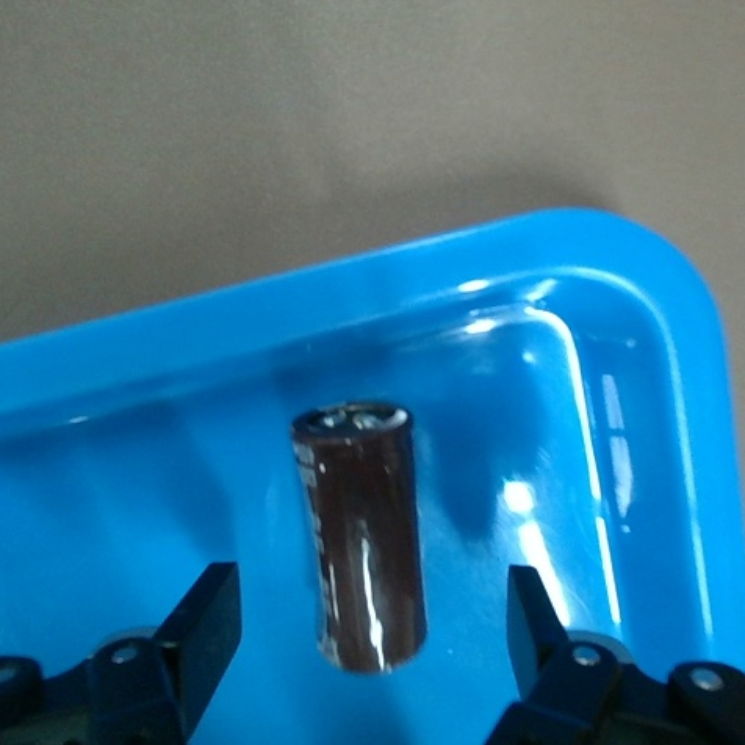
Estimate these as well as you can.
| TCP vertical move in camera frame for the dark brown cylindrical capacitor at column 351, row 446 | Up |
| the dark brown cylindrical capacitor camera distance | 13.3 cm |
